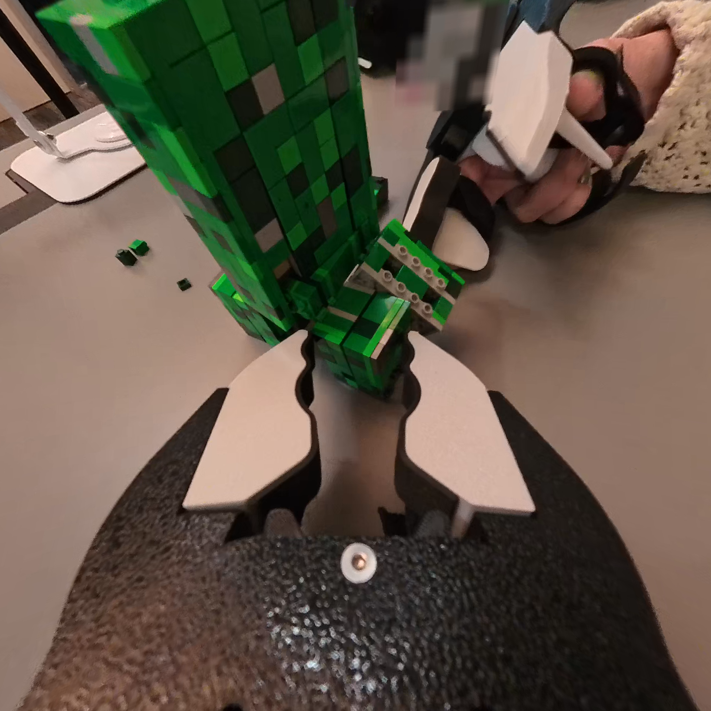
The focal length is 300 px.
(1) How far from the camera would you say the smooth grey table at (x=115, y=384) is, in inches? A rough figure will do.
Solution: 7 inches.
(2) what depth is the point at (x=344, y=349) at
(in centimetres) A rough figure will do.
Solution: 12 centimetres.
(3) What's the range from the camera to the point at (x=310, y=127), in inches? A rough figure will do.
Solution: 3 inches.
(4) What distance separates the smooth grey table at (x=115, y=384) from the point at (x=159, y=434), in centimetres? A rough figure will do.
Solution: 5 centimetres.
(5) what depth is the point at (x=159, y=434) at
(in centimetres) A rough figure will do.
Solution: 17 centimetres.
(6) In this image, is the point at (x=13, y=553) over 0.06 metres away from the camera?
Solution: Yes.
